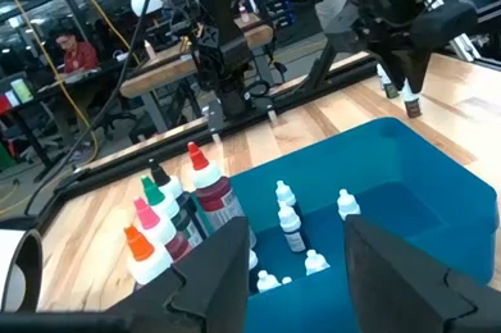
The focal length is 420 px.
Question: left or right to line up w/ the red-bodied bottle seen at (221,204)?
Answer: Hmm, left.

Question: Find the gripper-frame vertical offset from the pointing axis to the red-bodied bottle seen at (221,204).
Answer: It's 11.2 centimetres down in the gripper's frame.

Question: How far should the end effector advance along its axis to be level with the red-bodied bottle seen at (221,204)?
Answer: Looks like 25.5 centimetres.

